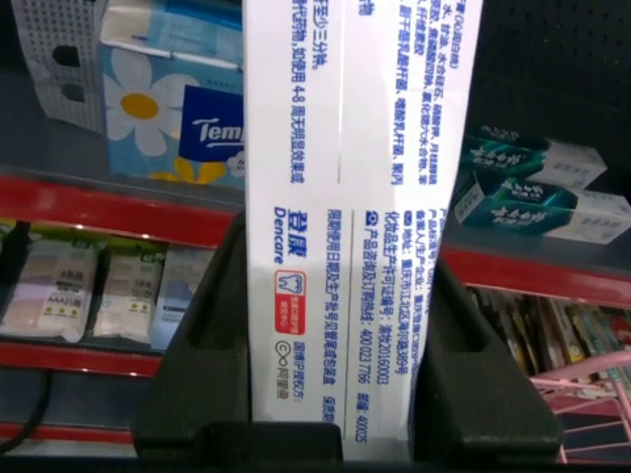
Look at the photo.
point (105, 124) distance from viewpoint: 354 mm.
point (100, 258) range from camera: 782 mm.
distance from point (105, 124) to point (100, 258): 502 mm.
